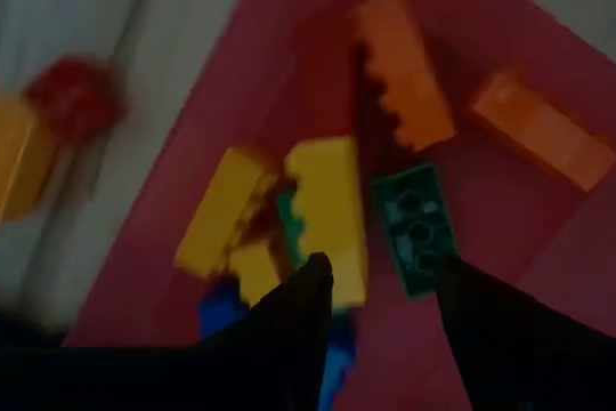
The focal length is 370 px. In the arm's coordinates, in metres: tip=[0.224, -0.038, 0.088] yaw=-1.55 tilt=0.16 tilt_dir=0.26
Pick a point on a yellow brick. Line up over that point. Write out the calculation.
Yellow brick: pixel (322, 166)
Where the gripper would land: (381, 221)
Gap right in the picture ≈ -0.023 m
Gap up in the picture ≈ 0.029 m
Picture right, in the arm's axes = (cos(yaw), sin(yaw)) = (cos(-1.55), sin(-1.55)) = (0.021, -1.000)
Picture up, in the arm's axes = (-sin(yaw), cos(yaw)) = (1.000, 0.021)
Move = gap right × picture right + gap up × picture up = -0.023 × (0.021, -1.000) + 0.029 × (1.000, 0.021) = (0.029, 0.024) m
Target = tip + move = (0.224, -0.038) + (0.029, 0.024) = (0.253, -0.014) m
Length of the move = √(0.029² + 0.024²) = 0.038 m
Lined up before moving (within 0.02 m)? 0.038 ≥ 0.02, so no
